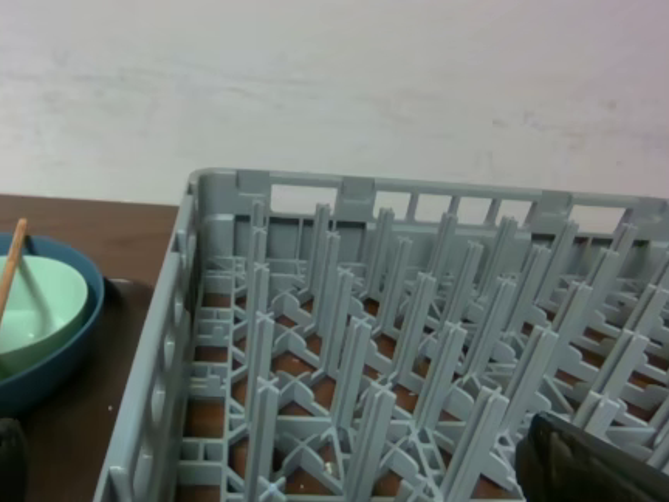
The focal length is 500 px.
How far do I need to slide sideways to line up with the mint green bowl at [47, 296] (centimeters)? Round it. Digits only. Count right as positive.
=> -17
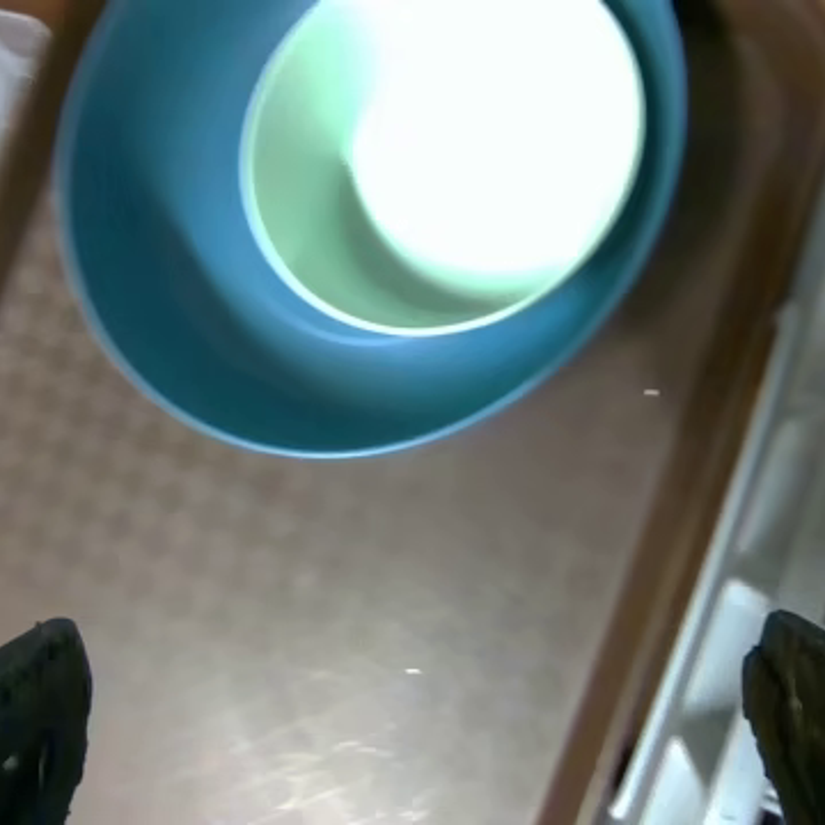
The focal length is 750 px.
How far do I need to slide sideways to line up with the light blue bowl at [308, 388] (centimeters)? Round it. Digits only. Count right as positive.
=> -4
